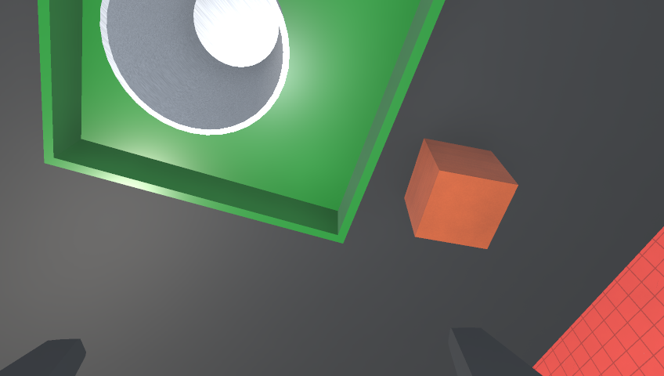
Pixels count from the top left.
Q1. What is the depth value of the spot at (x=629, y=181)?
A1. About 32.3 cm from the camera.

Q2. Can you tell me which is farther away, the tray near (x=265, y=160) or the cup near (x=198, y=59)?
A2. The tray is more distant.

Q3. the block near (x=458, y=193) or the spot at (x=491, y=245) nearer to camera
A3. The block near (x=458, y=193) is closest.

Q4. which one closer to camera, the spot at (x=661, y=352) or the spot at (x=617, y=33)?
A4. The spot at (x=617, y=33) is closest.

